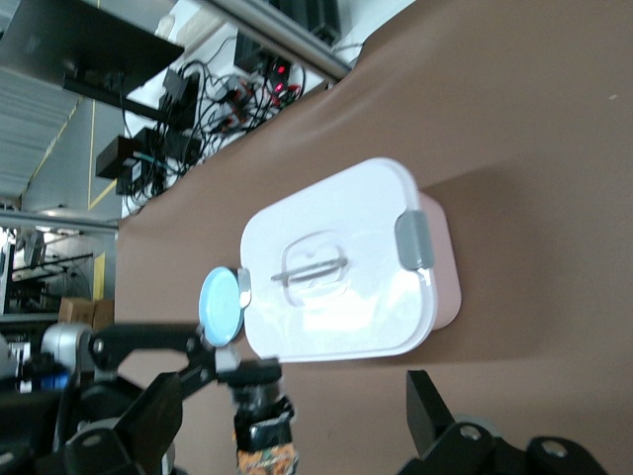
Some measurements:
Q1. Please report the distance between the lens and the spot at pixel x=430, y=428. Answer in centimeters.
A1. I'd estimate 11.5 centimeters.

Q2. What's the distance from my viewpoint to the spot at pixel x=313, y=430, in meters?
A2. Depth: 0.685 meters.

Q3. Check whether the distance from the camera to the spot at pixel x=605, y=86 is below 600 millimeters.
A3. Yes.

